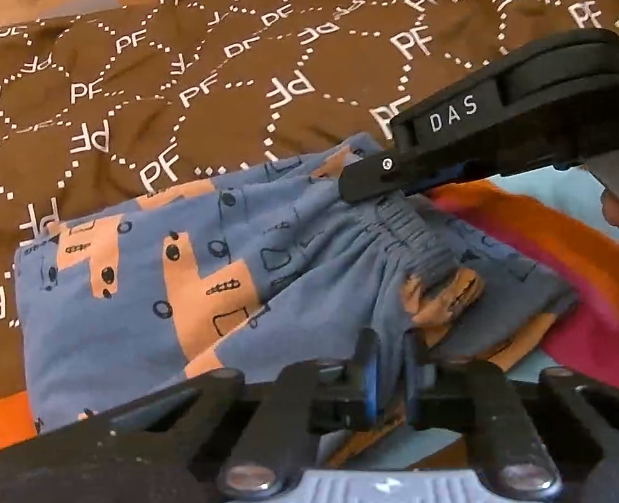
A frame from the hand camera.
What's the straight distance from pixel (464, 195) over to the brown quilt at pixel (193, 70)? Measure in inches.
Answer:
Approximately 9.8 in.
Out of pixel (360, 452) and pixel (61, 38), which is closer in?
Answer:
Pixel (360, 452).
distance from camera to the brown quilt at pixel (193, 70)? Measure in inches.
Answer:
Approximately 14.3 in.
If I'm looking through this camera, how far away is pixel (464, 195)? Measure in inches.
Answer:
Approximately 9.2 in.
